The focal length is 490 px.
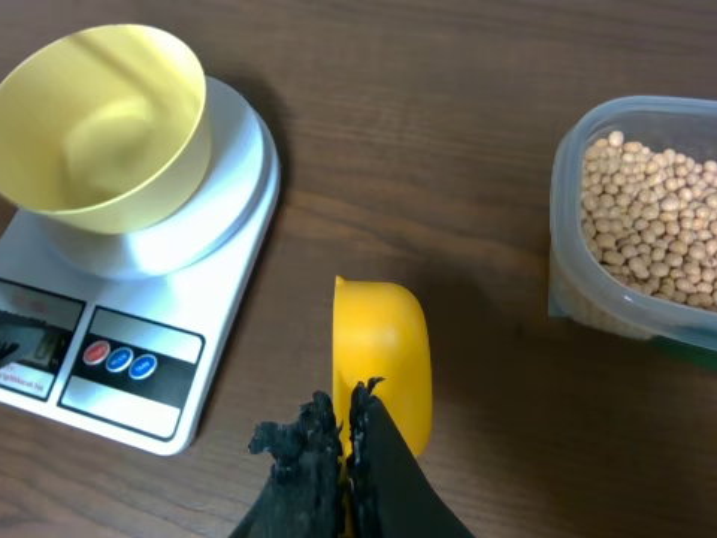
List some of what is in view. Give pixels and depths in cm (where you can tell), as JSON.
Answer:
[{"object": "bowl", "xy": [96, 127], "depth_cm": 28.3}, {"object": "scale", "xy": [230, 224], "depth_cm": 26.2}, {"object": "tub", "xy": [571, 224], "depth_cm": 21.7}, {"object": "scoop", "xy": [383, 351]}]

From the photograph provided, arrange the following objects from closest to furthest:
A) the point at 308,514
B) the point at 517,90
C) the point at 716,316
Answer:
the point at 308,514 → the point at 716,316 → the point at 517,90

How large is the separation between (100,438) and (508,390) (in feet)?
0.717

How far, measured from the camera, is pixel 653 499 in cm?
23.8

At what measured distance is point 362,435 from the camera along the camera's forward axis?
0.079m

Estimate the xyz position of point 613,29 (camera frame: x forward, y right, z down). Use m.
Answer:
(0.361, 0.185, -0.175)

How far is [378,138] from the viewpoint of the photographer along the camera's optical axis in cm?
32.5

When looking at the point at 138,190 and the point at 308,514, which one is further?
the point at 138,190

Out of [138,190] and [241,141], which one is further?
[241,141]

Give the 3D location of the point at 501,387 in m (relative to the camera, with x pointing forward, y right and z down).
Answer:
(0.260, 0.075, 0.062)

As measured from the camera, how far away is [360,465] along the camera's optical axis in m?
0.072

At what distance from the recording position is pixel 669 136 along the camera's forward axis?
250 mm

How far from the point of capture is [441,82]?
0.344 m

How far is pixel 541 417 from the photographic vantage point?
0.254m

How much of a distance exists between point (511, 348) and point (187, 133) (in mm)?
220

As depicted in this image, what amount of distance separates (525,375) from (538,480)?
0.167 ft

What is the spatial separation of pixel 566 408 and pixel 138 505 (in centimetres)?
22.5

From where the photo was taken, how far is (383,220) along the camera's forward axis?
0.301 metres
